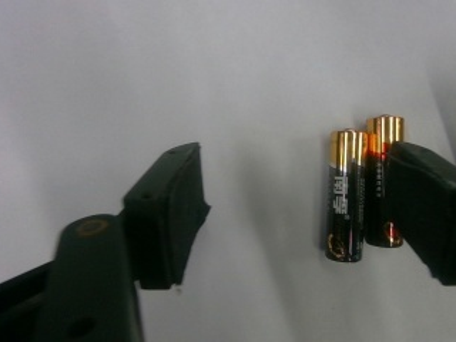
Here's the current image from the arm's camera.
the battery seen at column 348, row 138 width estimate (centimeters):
1.3
